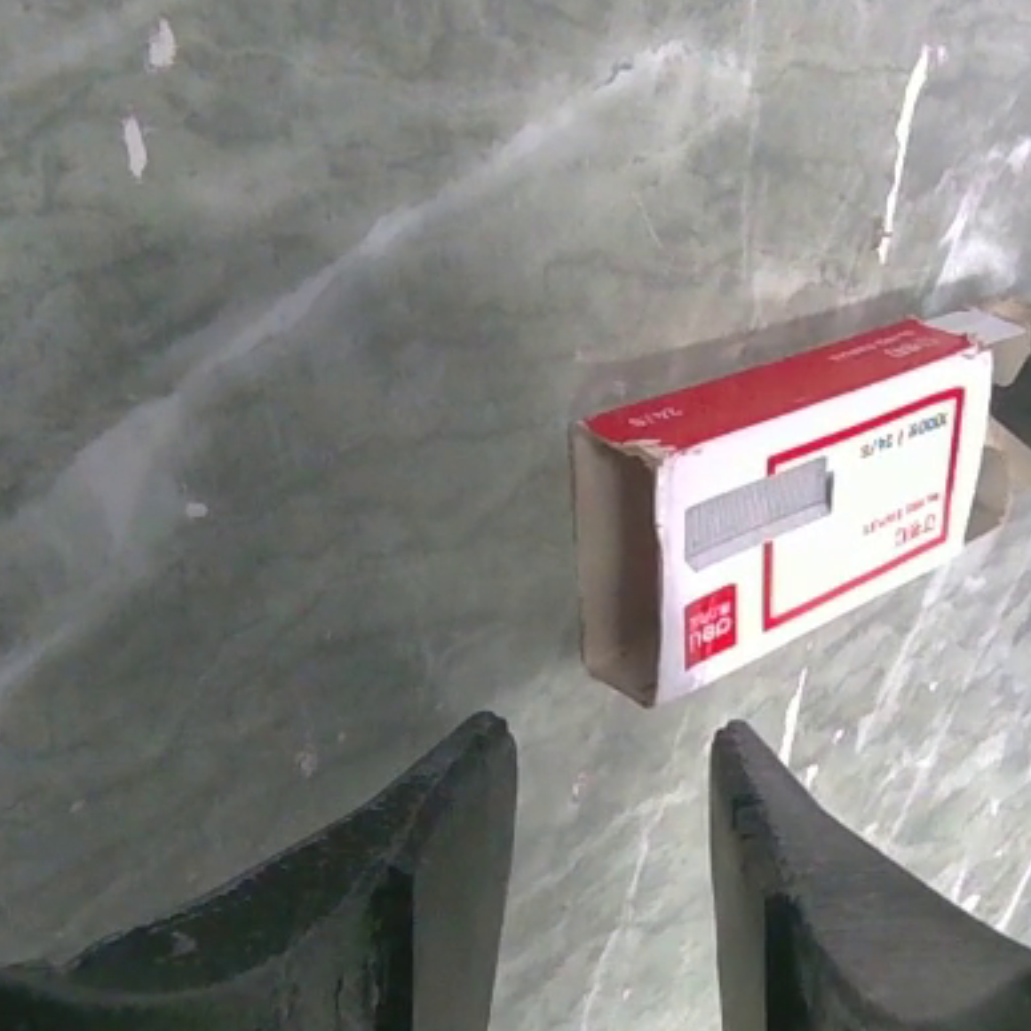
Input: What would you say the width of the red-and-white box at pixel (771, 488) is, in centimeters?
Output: 3.9 centimeters
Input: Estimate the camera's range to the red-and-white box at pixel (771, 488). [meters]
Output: 0.155 meters
